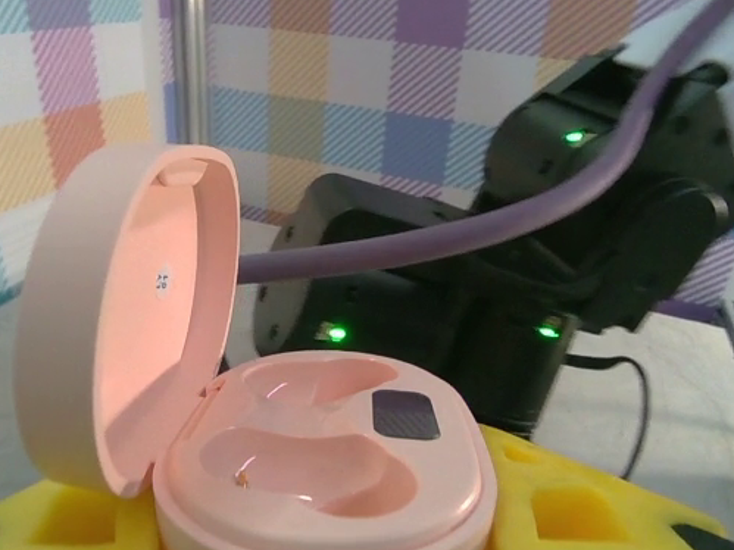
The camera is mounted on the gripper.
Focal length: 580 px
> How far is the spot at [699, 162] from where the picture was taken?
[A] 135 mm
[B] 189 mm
B
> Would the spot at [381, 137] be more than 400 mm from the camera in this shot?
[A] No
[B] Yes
B
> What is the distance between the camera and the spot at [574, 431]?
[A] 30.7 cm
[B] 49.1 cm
B
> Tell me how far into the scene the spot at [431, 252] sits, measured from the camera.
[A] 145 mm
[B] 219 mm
A
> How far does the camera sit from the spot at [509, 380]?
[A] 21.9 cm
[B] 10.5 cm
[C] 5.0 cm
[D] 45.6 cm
A
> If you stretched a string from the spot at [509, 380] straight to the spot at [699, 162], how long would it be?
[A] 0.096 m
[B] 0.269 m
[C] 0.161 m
A
